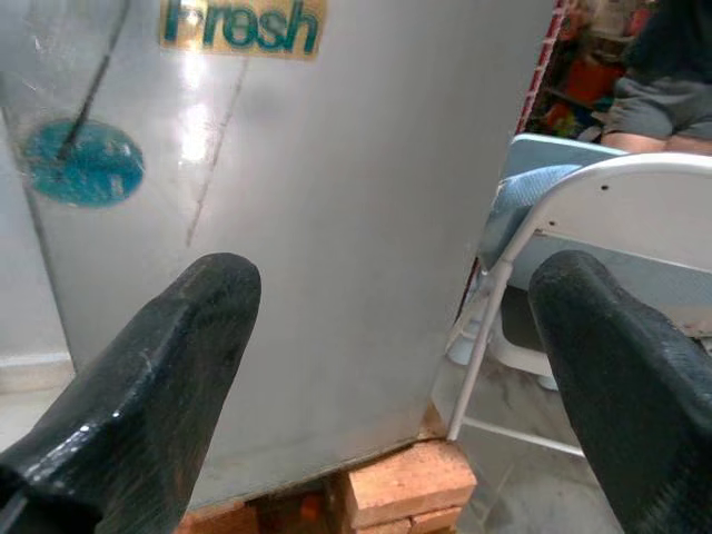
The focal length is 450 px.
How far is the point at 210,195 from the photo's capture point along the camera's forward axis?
0.364m

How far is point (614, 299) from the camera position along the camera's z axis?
80 millimetres

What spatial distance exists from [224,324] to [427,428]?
0.729 metres

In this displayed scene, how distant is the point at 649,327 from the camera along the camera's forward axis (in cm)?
7.1

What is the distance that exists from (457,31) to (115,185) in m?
0.299

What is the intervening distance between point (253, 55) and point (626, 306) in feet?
1.019

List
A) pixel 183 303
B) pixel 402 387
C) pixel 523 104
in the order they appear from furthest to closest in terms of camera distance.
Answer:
pixel 402 387
pixel 523 104
pixel 183 303

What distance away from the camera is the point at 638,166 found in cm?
50.0

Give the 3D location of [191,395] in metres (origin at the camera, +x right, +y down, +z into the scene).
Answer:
(-0.025, 0.021, 0.070)

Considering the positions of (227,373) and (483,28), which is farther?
(483,28)

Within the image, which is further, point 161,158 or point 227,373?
point 161,158

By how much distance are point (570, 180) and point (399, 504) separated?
51.5 centimetres

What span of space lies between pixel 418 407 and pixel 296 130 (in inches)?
19.23

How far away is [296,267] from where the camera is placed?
0.437m

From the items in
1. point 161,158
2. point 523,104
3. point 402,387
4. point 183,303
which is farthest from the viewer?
point 402,387

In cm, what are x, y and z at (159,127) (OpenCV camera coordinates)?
(-14.0, -9.5, 32.2)

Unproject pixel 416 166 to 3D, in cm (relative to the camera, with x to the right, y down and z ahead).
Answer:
(5.9, -9.1, 43.7)

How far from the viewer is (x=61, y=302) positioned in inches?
14.38

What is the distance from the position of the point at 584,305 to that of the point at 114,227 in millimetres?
351

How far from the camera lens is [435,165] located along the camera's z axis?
447mm

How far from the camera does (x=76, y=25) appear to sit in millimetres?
275

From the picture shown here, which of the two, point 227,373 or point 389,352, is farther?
point 389,352

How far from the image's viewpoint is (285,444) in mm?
587
